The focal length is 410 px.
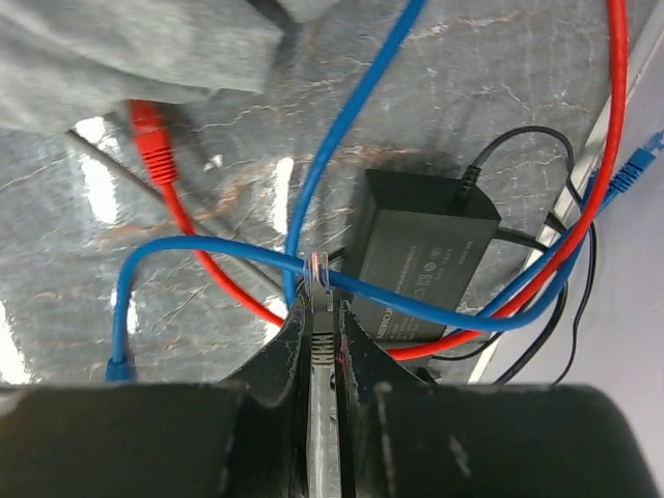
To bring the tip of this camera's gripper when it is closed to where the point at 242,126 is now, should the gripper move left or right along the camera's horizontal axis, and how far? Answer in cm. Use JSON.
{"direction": "left", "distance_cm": 3.9}

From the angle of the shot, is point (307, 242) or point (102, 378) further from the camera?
point (102, 378)

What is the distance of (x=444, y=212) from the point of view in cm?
17.4

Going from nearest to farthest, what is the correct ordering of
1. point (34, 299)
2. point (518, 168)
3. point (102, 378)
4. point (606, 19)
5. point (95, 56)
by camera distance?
point (95, 56) < point (606, 19) < point (518, 168) < point (34, 299) < point (102, 378)

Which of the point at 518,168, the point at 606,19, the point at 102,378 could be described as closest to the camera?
the point at 606,19

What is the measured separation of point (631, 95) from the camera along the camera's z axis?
195 mm

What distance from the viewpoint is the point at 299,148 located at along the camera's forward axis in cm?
19.7

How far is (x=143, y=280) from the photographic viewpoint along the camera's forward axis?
0.234 m

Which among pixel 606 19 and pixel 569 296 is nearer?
pixel 606 19

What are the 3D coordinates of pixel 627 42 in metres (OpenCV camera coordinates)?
(0.132, -0.092, 0.179)

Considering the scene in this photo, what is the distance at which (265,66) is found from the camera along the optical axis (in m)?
0.158

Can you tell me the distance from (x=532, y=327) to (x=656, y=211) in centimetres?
10.5

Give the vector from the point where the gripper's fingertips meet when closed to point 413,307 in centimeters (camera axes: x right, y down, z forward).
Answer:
(3.4, 0.1, 0.6)

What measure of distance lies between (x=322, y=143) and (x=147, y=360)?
188mm

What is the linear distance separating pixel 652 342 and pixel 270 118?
0.213 metres

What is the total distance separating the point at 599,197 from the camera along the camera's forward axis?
7.85 inches

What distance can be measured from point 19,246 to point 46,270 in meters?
0.018

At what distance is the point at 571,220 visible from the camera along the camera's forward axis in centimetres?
23.3

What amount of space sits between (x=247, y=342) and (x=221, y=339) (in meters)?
0.017

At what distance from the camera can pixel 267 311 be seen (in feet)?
0.652

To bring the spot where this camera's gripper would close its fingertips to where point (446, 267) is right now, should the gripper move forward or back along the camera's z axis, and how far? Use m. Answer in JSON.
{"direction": "forward", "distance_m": 0.041}

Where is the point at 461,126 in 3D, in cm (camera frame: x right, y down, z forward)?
(6.4, -6.1, 19.8)

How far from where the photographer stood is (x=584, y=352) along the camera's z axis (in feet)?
0.776

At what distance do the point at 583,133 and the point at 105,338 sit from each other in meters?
0.301

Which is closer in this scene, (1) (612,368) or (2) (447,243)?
(2) (447,243)

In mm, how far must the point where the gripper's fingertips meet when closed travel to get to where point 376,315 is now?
66

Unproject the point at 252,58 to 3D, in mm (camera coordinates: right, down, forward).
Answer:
(-29, -72, 153)
